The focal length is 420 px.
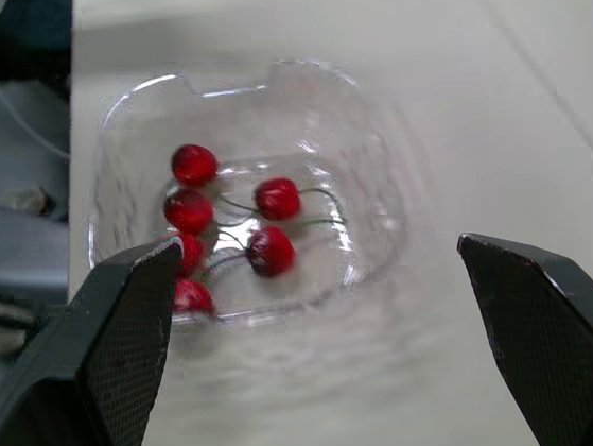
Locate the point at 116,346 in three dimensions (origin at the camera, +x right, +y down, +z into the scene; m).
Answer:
(-0.028, 0.019, 0.063)

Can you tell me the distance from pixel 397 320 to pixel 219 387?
4.27 inches

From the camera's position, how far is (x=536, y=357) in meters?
0.074

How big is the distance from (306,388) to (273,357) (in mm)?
25

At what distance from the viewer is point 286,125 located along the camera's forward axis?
322 mm

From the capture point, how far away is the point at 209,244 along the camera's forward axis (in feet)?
0.898

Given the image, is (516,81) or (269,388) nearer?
(269,388)

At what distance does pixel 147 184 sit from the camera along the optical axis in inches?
11.63

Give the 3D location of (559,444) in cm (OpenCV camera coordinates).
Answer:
(4.3, 3.6, 6.9)

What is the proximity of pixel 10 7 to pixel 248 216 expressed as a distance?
33.25 inches

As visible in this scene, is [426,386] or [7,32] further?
[7,32]

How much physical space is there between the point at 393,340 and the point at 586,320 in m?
0.185

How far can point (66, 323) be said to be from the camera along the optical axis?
6.1cm

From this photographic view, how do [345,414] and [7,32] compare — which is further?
[7,32]

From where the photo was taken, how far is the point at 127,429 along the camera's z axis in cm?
6.7

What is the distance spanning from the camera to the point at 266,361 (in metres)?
0.234

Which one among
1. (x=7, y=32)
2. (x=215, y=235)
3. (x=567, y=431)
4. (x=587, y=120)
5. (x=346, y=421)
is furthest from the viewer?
(x=7, y=32)

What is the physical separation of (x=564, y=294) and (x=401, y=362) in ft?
0.587

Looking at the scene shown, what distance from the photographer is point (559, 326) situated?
2.68 inches

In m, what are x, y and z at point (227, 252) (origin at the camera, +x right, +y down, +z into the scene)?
(-0.046, 0.019, 0.271)

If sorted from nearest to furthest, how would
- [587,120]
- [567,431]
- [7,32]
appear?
[567,431] → [587,120] → [7,32]

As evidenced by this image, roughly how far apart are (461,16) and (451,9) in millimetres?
14

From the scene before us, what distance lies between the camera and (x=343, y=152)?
0.310 m
